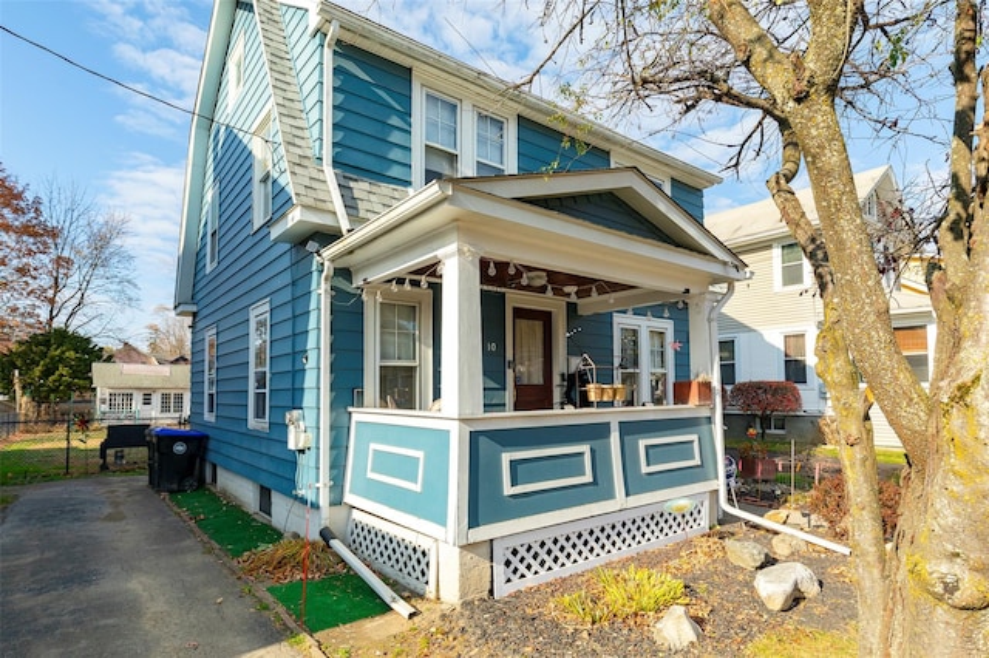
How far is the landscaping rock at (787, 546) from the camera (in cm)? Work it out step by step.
Edges: (771, 550), (807, 544)
Real span ≈ 38.9 cm
Apparent span = √((807 − 771)² + (550 − 544)²) = 36 px
Focal length ≈ 550 px
Depth = focal length × real span ÷ apparent span = 550 × 38.9 ÷ 36 = 594.3 cm
